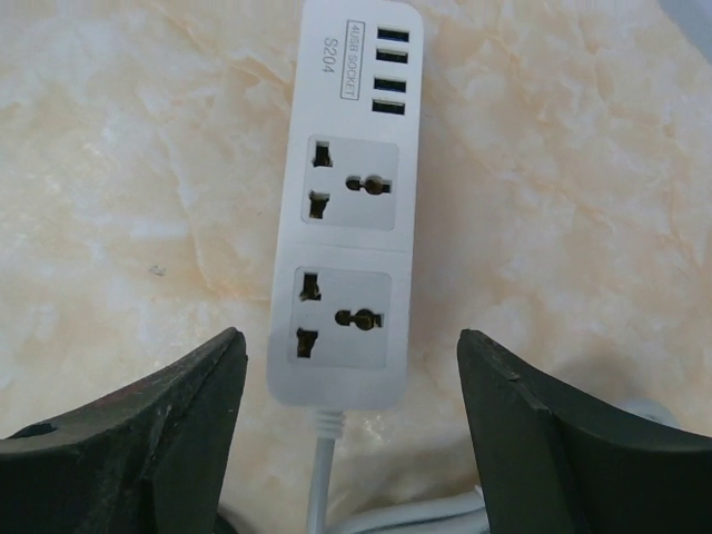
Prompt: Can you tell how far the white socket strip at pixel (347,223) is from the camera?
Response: 0.172 m

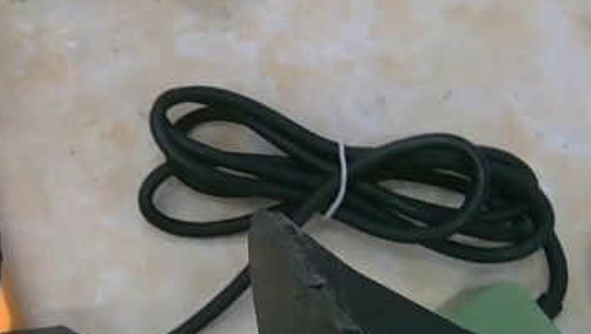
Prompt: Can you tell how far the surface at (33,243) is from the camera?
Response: 0.293 m

